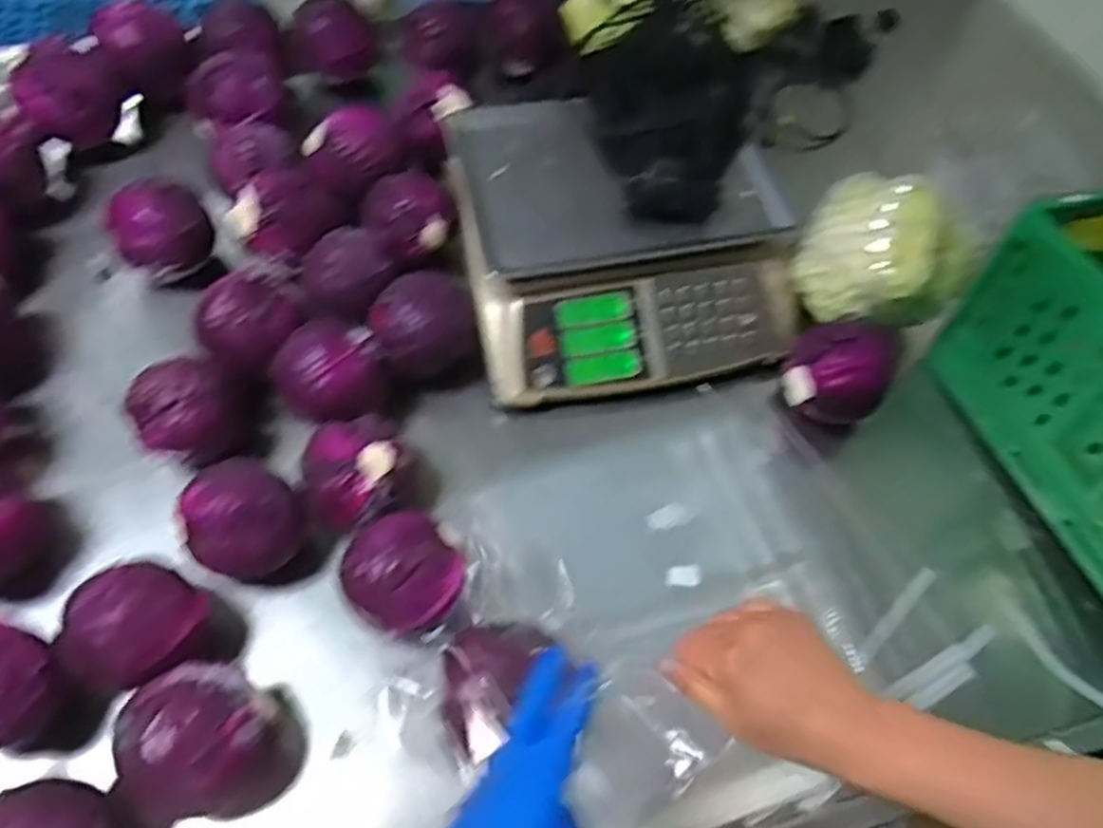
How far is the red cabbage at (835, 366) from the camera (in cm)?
67.7
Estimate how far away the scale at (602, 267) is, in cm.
73.8
